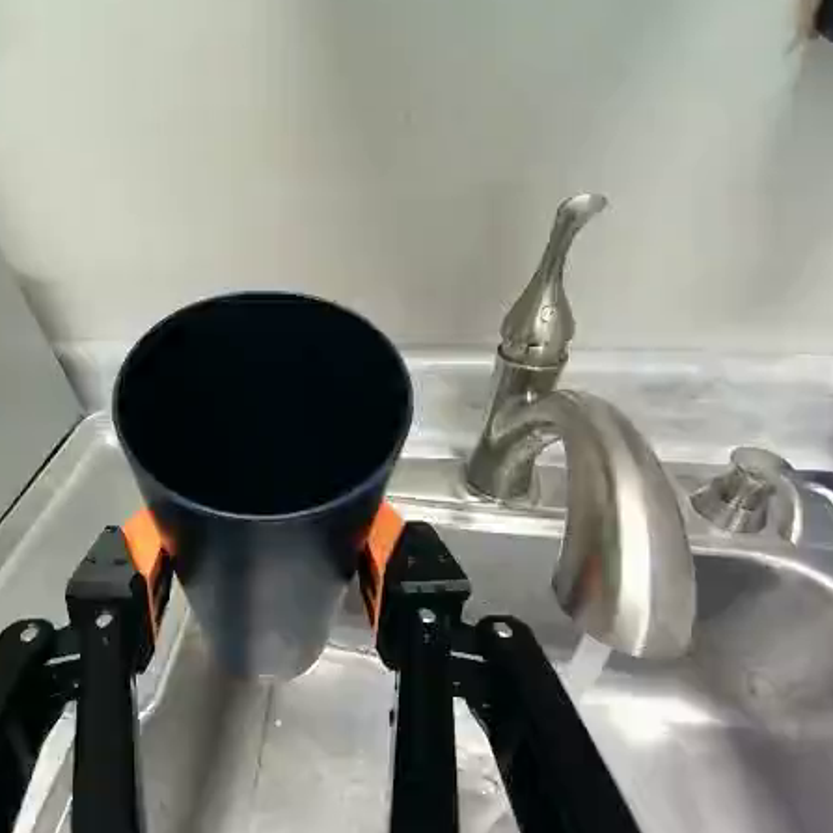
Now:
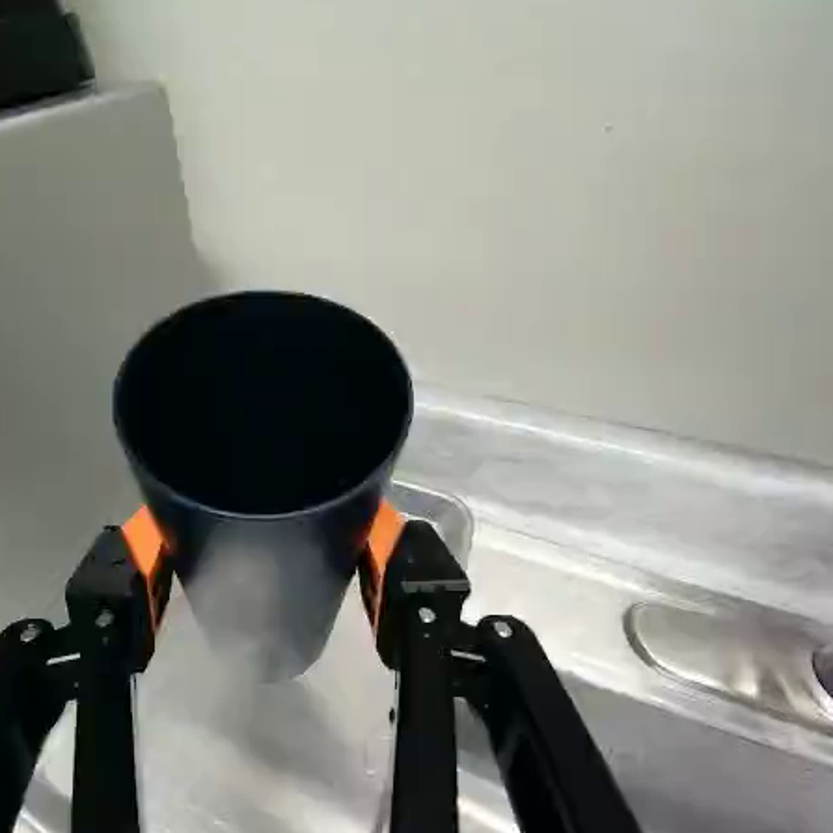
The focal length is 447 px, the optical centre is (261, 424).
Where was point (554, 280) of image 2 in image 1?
[258, 254]
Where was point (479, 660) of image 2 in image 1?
on the gripper
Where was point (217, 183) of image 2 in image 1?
[25, 218]
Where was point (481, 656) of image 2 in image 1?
on the gripper
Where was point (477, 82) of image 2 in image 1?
[164, 135]
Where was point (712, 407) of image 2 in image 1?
[379, 321]
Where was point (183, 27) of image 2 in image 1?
out of view
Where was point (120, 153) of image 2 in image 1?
out of view
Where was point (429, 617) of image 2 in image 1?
on the gripper
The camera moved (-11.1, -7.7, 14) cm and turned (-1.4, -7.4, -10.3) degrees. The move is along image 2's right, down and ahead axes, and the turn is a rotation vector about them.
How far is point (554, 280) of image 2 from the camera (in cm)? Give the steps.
Match in image 1: (258, 254)
Lens distortion: small
Corrected for the turn = (258, 254) rotated by (1.4, 7.4, 10.3) degrees = (348, 247)
Parallax in x = 348 - 554 = -206 px
Pixels from centre = 348 - 261 = 87 px
Depth = (focal length * move right - pixels from centre * move ahead) / parallax = (447 * (-11.1) - 87 * 14) / (-206) = (-4961.7 - 1218) / (-206) = -6179.7 / (-206) = 30.0 cm
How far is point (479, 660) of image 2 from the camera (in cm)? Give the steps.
Match in image 1: it moves with the camera, so can't triangulate
Depth ≈ 11.6 cm
